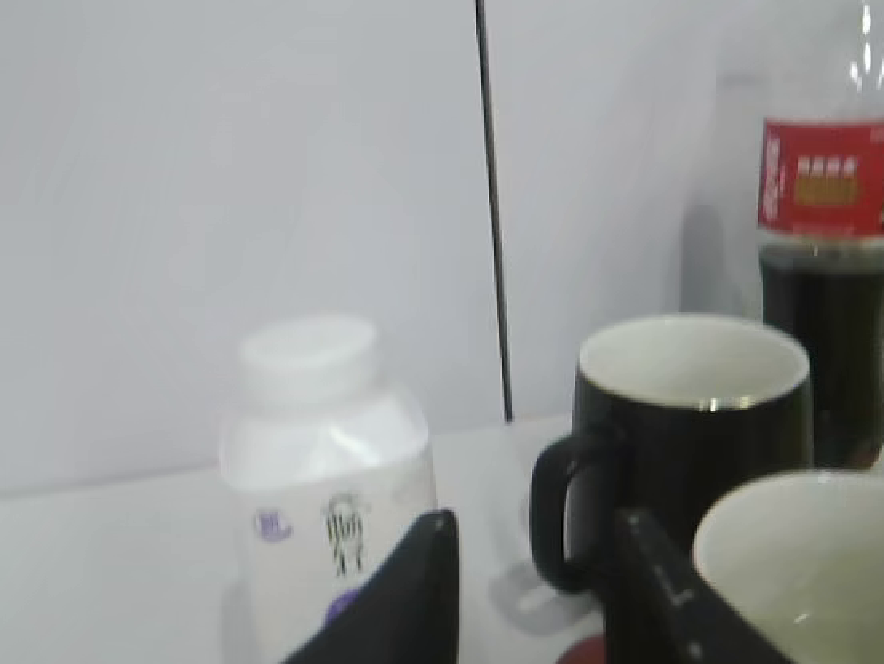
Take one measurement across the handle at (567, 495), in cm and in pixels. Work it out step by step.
True size ~ 5.0 cm
Edges: (549, 582), (580, 435)
Size in the image = sqrt((580 - 549)**2 + (582 - 435)**2) = 150 px
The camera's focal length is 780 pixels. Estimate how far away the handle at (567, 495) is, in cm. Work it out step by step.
Distance from the camera = focal length * true size / size in the image = 780 * 5.0 / 150 = 26.0 cm
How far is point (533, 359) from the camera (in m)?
0.427
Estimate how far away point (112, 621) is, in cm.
29.8
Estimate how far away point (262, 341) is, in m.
0.217
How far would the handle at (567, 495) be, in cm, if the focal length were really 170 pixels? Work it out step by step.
Distance from the camera = focal length * true size / size in the image = 170 * 5.0 / 150 = 5.7 cm
